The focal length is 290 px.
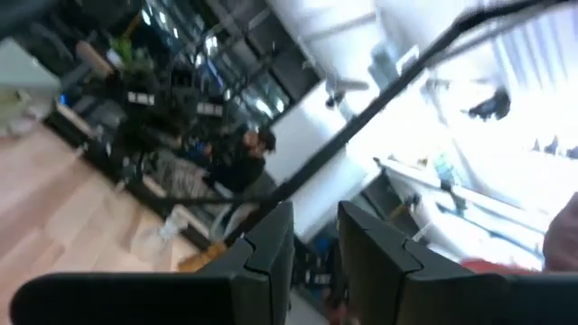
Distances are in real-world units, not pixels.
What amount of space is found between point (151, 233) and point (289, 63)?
157.70 inches

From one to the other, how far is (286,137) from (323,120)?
2.108 ft

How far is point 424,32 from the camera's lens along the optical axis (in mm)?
2617

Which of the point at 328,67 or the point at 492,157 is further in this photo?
the point at 328,67

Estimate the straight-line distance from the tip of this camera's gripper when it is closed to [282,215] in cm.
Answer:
2.3

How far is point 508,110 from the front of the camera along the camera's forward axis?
234.2 centimetres

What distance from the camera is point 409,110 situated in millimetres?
3483

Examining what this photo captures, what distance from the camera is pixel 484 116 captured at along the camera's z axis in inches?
101.57

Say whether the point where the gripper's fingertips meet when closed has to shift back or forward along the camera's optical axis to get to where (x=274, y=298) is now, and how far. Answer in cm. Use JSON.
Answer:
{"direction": "back", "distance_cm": 4.6}

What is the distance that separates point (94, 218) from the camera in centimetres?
49.7

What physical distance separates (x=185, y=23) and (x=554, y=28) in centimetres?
367.6

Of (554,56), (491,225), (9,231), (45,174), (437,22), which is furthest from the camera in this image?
(491,225)

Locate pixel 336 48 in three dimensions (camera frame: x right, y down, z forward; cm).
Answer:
(62.0, -161.1, 400.6)

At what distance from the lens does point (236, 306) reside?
0.04 metres

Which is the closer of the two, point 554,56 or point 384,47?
point 554,56

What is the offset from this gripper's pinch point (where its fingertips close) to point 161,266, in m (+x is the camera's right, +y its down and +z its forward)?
(-0.261, 0.177, 0.451)

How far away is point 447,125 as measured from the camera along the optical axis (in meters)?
3.08

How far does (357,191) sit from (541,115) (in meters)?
2.40

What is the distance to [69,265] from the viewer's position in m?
0.38

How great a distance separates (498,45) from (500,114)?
0.60m

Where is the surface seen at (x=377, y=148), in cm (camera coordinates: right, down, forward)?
(124.4, -24.5, 424.1)

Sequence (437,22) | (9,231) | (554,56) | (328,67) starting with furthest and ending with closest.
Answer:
(328,67) > (437,22) > (554,56) > (9,231)

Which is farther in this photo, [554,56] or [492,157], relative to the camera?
[492,157]

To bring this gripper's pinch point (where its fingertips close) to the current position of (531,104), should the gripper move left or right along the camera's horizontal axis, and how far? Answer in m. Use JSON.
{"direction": "right", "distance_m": 1.758}

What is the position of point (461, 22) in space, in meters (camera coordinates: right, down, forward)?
(0.376, -0.316, 0.637)

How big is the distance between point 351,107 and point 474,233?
88.85 inches

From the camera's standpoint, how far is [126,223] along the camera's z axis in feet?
1.88
